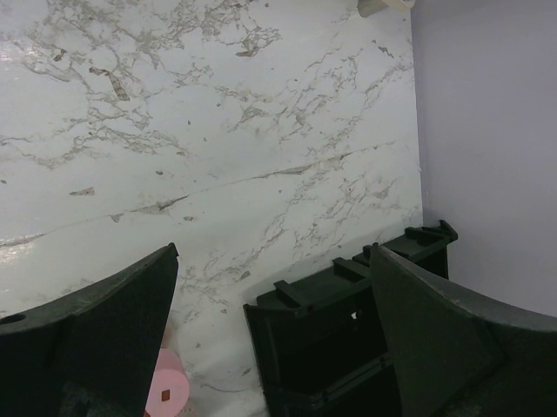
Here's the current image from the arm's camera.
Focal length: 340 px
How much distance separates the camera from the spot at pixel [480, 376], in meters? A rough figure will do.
I'd say 0.07 meters.
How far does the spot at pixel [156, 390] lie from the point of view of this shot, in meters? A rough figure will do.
I'd estimate 0.26 meters.
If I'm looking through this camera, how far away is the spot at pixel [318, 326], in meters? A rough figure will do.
I'd say 0.46 meters.
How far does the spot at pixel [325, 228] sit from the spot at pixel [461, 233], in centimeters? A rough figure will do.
~22 centimeters
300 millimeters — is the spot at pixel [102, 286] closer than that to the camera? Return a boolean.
true
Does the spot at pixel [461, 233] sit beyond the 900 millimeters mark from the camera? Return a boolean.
false
